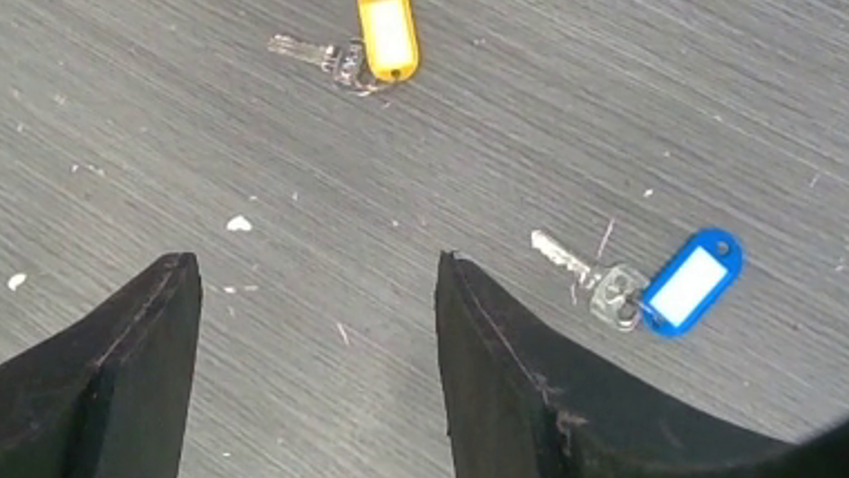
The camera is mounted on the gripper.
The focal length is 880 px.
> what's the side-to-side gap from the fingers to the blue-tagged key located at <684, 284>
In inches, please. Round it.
6 to the right
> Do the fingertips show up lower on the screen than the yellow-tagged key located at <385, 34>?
yes
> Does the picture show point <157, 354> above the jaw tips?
no
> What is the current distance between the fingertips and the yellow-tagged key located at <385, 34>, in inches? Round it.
10
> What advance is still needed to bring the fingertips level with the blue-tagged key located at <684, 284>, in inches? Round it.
4
